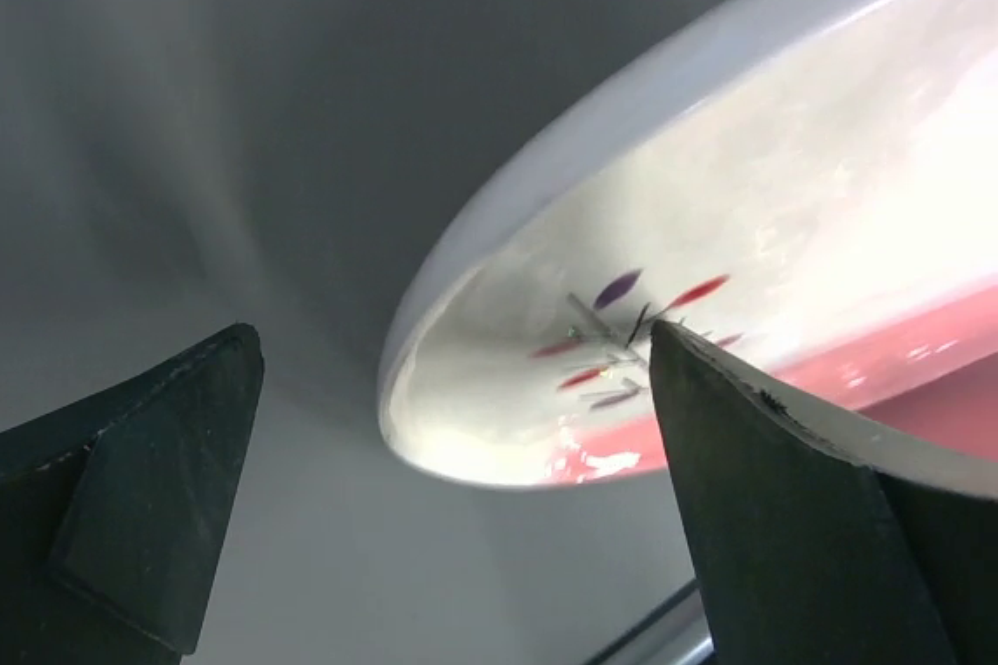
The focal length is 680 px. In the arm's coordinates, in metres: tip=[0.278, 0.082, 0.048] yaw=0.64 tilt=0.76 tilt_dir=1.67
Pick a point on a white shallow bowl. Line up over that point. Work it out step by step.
White shallow bowl: pixel (779, 184)
Going straight down, the gripper lands at: (452, 342)
Gap right in the image ≈ 0.036 m
Gap up in the image ≈ 0.039 m
Image right, in the arm's axes = (cos(yaw), sin(yaw)) = (cos(0.64), sin(0.64)) = (0.802, 0.597)
Image up, in the arm's axes = (-sin(yaw), cos(yaw)) = (-0.597, 0.802)
Move = gap right × image right + gap up × image up = 0.036 × (0.802, 0.597) + 0.039 × (-0.597, 0.802) = (0.006, 0.053) m
New position = tip + move = (0.278, 0.082) + (0.006, 0.053) = (0.284, 0.135) m
Distance to move = √(0.006² + 0.053²) = 0.053 m
Lined up to begin with (within 0.02 m)? 0.053 ≥ 0.02, so no
